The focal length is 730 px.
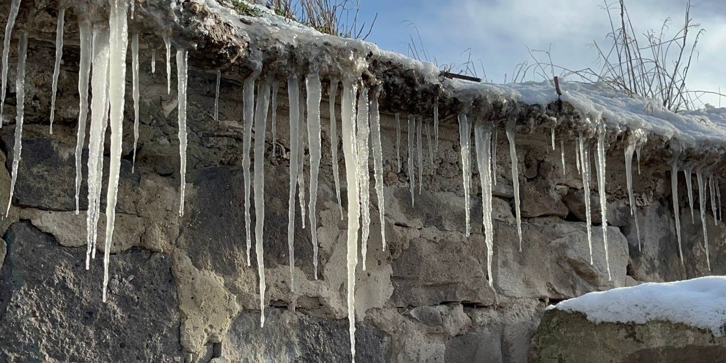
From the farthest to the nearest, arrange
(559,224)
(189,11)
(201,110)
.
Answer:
(559,224) > (201,110) > (189,11)

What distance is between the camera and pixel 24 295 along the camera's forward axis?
1.88 meters

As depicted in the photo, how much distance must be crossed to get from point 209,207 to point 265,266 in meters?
0.26

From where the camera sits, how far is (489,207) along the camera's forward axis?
2.58m

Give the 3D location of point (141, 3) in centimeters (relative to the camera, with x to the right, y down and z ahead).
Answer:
(-54, -44, 179)

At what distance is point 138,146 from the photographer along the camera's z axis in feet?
7.08

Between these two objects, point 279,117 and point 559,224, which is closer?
point 279,117

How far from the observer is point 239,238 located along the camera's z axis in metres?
2.24

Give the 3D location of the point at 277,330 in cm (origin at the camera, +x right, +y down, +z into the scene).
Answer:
(-26, 46, 224)

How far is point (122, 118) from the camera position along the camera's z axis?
183 centimetres

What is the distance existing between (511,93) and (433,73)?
1.11 feet

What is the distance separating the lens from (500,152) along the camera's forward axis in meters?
2.89

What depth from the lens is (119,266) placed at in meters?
2.03

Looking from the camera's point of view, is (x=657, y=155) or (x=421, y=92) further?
(x=657, y=155)

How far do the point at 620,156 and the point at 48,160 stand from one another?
221cm

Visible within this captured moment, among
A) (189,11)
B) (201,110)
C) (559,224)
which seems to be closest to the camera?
(189,11)

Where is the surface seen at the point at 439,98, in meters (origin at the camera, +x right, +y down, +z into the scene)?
(0.25, -0.27, 2.40)

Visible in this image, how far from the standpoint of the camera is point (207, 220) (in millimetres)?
2195

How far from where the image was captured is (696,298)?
7.75ft

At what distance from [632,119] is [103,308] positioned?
80.5 inches

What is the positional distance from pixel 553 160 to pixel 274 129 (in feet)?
4.20

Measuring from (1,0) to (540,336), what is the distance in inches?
79.5

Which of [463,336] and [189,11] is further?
[463,336]
